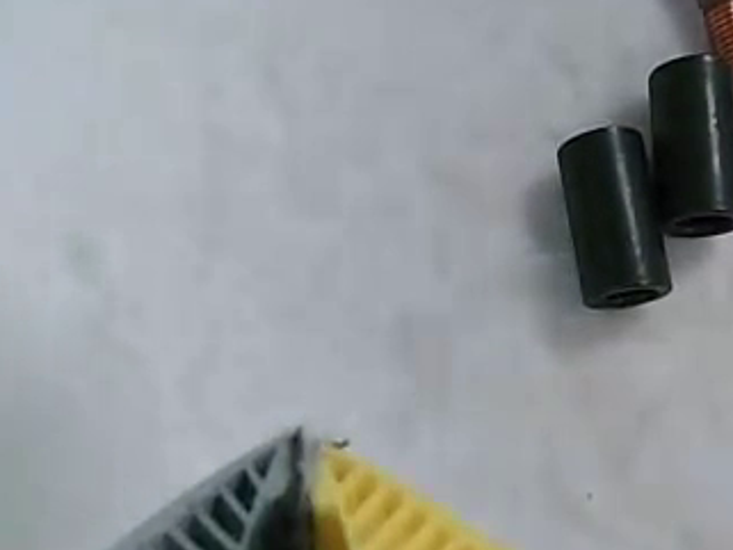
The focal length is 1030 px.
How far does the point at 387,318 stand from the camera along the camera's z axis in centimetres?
21.5

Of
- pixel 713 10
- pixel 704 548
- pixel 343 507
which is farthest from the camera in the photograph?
pixel 713 10

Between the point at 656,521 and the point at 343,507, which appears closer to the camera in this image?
the point at 343,507

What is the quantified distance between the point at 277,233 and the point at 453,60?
0.181 ft

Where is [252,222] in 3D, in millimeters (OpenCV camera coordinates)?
(-25, -11, 222)

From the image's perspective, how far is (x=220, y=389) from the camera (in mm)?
213

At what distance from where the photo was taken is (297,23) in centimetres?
23.4

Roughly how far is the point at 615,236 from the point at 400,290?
0.149 feet

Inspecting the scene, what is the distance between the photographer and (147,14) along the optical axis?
0.237 meters

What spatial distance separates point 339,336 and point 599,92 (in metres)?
0.078

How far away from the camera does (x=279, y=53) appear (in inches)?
9.16

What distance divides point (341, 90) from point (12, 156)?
0.074 meters

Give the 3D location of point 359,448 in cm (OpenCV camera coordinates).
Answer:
(-0.1, 3.5, 20.8)

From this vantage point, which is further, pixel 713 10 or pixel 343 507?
pixel 713 10

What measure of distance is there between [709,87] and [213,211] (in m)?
0.106

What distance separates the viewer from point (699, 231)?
0.211 metres

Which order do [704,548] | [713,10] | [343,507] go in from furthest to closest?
[713,10]
[704,548]
[343,507]

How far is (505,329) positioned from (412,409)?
26 millimetres

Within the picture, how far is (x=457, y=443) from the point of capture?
20.7 centimetres

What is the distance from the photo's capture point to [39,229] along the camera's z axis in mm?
225

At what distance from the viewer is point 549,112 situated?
0.736 feet

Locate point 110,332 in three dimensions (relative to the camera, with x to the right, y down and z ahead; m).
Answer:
(-0.054, 0.012, 0.218)
